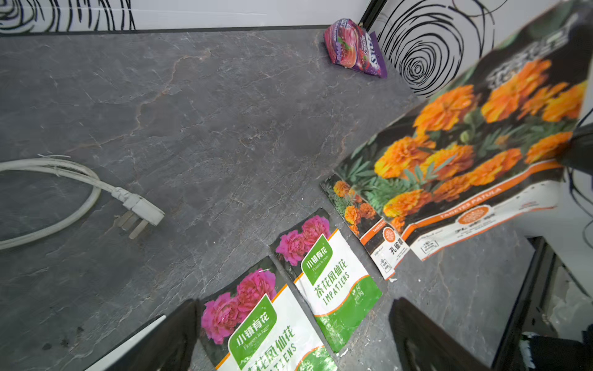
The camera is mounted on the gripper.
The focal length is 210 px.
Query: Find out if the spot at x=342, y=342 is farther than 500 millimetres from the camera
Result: no
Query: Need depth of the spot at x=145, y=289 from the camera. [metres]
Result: approximately 0.21 metres
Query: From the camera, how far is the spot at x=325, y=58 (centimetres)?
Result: approximately 49 centimetres
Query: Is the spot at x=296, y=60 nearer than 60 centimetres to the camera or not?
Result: yes
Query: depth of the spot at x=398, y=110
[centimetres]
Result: approximately 51 centimetres
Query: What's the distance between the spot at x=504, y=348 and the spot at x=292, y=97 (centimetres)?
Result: approximately 55 centimetres
